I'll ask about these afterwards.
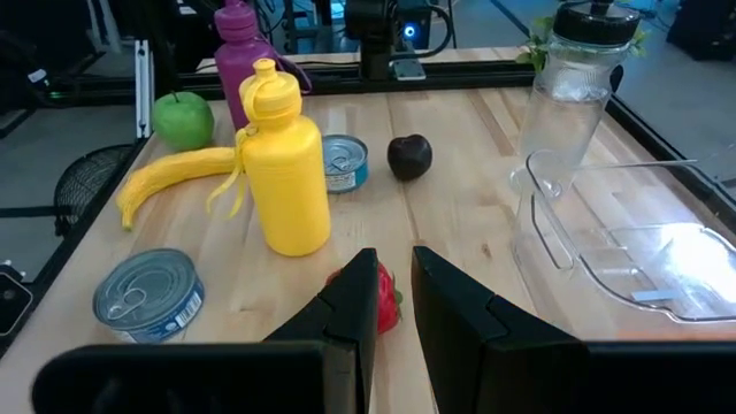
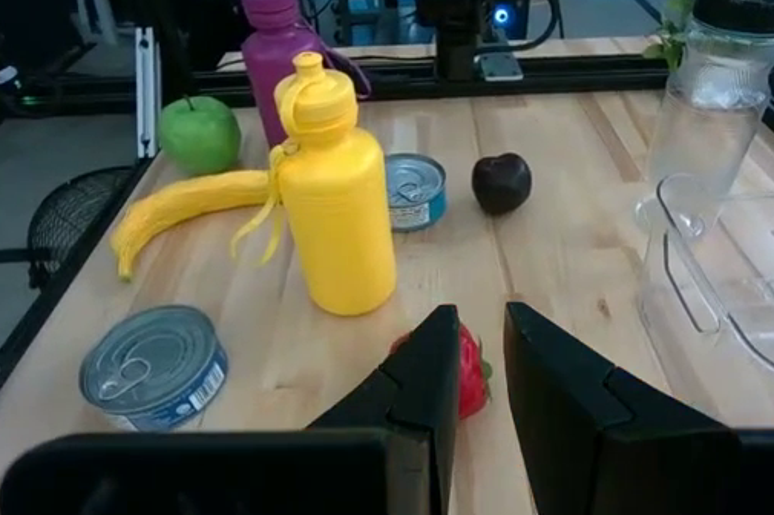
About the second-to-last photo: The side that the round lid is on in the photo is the right.
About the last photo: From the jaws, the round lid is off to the right as seen in the photo.
